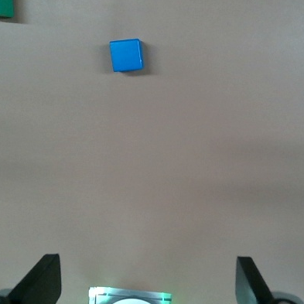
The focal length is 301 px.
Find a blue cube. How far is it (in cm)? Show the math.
Position in the image: (125, 55)
Edge pixels: (111, 57), (142, 54)
Size in the image = √((142 - 111)² + (57 - 54)²) = 31 px
Real size ≈ 5.3 cm
Distance = focal length × real size / size in the image = 301 × 5.3 / 31 = 51.5 cm
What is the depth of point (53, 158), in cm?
60.1
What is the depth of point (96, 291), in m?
0.70
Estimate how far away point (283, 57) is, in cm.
55.0
